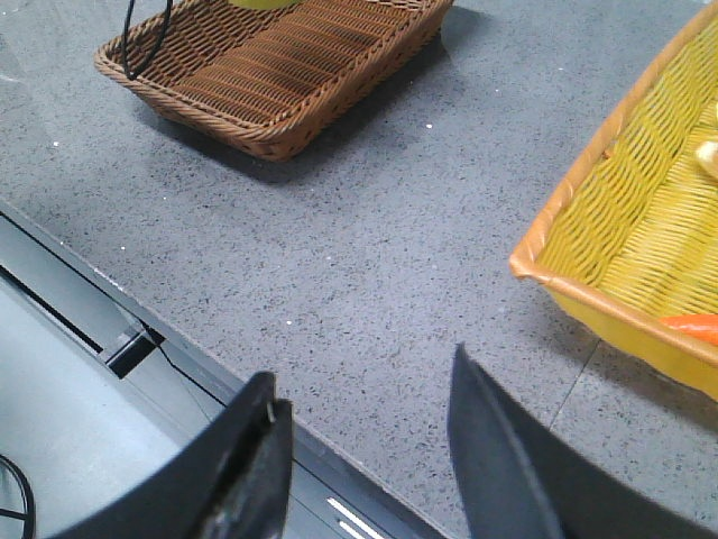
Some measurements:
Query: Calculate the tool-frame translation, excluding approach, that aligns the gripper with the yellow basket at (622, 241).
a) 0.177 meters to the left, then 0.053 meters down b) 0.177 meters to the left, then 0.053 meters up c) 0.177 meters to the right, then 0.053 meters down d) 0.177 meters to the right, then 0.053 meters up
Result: c
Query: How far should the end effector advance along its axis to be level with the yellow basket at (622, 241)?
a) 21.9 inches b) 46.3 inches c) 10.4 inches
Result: c
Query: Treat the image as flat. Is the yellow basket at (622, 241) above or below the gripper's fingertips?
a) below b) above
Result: b
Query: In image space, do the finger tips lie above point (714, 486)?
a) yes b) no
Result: a
